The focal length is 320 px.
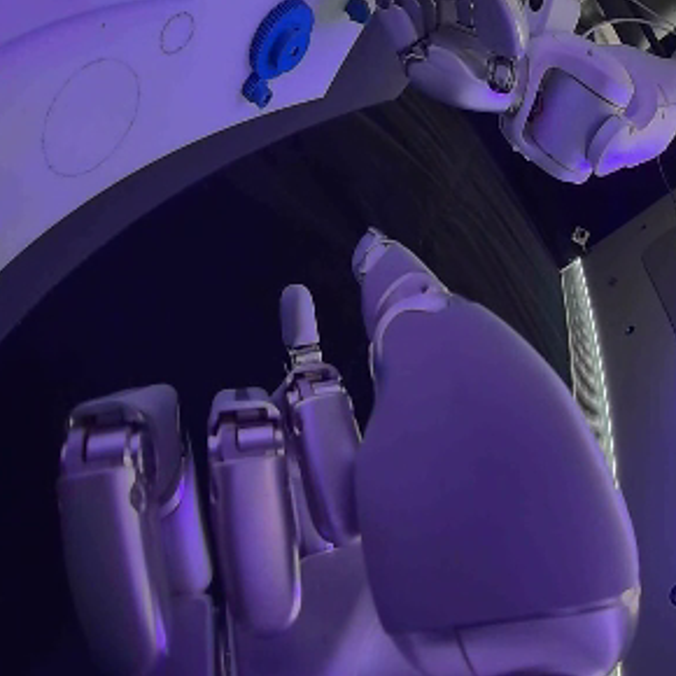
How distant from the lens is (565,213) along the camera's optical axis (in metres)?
2.088

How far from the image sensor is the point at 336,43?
30.0 centimetres

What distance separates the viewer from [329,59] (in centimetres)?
31.9

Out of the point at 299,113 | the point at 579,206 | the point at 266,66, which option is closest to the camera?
the point at 266,66

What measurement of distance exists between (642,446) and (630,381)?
0.379 meters

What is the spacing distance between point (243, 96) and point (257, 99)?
0.064 ft

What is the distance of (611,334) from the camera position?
1.603m

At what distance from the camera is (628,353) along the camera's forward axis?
142.3cm

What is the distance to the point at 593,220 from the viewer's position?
2013 millimetres

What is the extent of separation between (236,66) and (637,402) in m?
2.074

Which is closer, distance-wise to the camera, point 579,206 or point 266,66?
point 266,66

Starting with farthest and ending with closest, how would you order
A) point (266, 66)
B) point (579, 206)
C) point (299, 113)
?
1. point (579, 206)
2. point (299, 113)
3. point (266, 66)

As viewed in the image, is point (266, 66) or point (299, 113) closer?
point (266, 66)

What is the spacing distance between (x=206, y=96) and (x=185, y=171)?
0.337 feet

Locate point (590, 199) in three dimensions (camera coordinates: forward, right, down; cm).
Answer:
(196.4, 204.8, -97.1)

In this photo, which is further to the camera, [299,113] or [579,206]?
[579,206]

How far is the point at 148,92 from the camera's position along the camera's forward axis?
0.537 feet

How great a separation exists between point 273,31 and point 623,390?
6.935ft

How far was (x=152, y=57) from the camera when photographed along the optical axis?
0.478 feet

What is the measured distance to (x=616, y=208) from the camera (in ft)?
6.218

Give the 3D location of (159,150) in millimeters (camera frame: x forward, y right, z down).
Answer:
(217, -145, -119)

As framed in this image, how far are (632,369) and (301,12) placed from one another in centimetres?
214.8

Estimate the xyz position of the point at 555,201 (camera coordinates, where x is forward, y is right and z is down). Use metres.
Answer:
(2.084, 1.746, -0.934)
